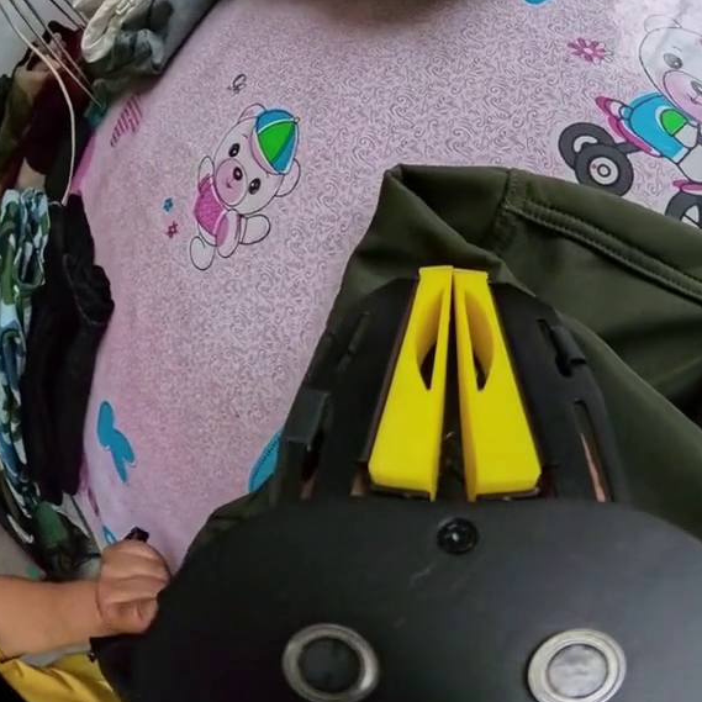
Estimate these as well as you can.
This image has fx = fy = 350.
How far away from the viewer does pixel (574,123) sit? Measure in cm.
approx. 12.1 cm

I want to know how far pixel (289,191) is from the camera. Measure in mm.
approx. 203 mm

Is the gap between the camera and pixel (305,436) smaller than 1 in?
nope

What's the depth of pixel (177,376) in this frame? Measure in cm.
approx. 26.6 cm

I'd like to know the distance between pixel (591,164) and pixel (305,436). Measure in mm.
approx. 168 mm

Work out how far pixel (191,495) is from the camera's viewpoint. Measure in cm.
approx. 27.4 cm

